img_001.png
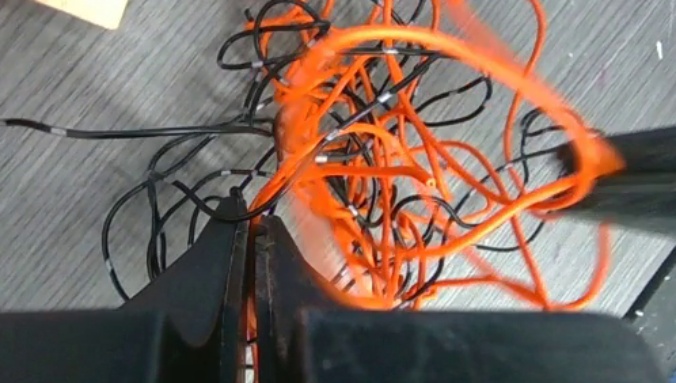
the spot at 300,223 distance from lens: 17.6 centimetres
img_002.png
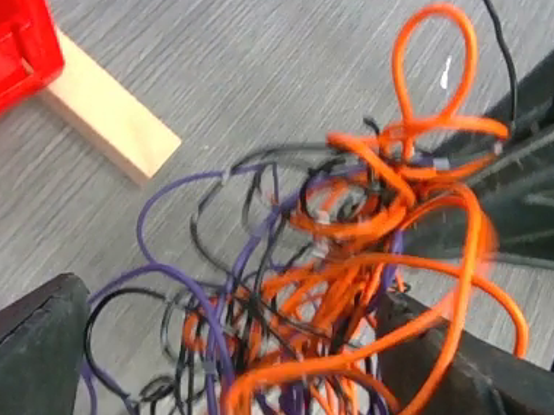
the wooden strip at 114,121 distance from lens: 26.2 centimetres
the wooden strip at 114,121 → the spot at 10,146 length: 4.3 centimetres
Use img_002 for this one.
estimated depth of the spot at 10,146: 25.2 centimetres
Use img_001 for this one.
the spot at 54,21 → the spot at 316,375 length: 12.5 centimetres
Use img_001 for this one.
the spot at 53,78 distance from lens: 13.2 centimetres
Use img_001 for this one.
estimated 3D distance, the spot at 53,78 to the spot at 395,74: 8.9 centimetres
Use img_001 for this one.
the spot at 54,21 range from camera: 12.8 centimetres
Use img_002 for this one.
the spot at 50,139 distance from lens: 26.1 centimetres
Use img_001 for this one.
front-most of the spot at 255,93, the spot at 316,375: The spot at 316,375
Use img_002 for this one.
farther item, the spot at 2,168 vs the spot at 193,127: The spot at 193,127
